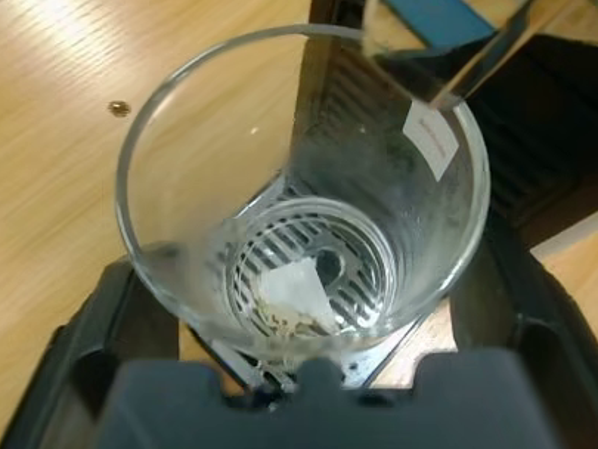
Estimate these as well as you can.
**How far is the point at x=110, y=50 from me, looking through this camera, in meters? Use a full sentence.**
In camera coordinates, the point at x=110, y=50 has a depth of 0.229 m.

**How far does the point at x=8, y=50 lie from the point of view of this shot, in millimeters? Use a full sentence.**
Seen from the camera, the point at x=8, y=50 lies at a depth of 221 mm.

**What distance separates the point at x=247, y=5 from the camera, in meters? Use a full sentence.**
The range from the camera to the point at x=247, y=5 is 0.253 m.

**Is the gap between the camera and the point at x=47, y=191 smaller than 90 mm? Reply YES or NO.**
NO

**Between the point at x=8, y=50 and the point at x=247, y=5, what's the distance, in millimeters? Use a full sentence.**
The distance from the point at x=8, y=50 to the point at x=247, y=5 is 122 mm.

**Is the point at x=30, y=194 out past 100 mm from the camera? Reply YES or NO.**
YES

